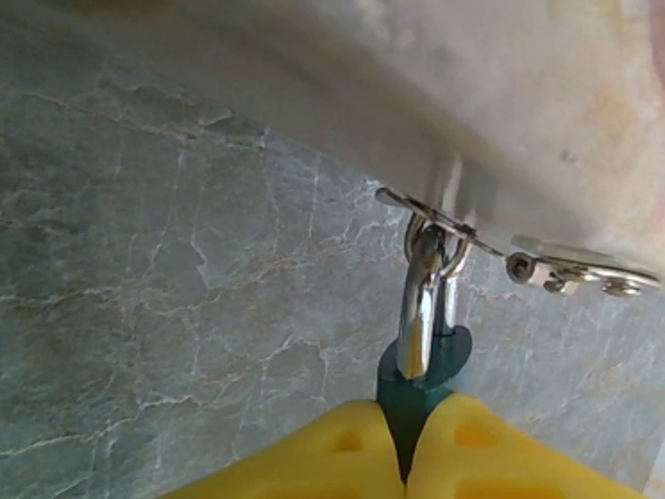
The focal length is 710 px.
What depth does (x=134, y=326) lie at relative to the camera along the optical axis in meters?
0.13

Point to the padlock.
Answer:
(417, 381)

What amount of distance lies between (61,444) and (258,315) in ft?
0.15

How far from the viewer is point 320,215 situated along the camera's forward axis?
15.8 centimetres

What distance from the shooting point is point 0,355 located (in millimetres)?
114

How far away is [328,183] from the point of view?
15.6 centimetres

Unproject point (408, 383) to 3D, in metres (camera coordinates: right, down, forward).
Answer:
(0.010, 0.017, 0.092)

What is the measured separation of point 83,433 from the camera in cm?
13.1

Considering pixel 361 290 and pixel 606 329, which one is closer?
pixel 361 290

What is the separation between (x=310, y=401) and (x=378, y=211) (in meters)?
0.05

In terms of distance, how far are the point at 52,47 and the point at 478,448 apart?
0.08 m

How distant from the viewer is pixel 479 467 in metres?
0.07

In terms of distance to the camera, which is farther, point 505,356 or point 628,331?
point 628,331

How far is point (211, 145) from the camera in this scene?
0.13 meters

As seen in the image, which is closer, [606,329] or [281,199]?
[281,199]

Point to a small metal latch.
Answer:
[555,272]

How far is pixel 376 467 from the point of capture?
0.08 metres

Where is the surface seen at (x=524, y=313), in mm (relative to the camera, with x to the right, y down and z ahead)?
(73, 24, 265)

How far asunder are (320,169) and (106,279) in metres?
0.05
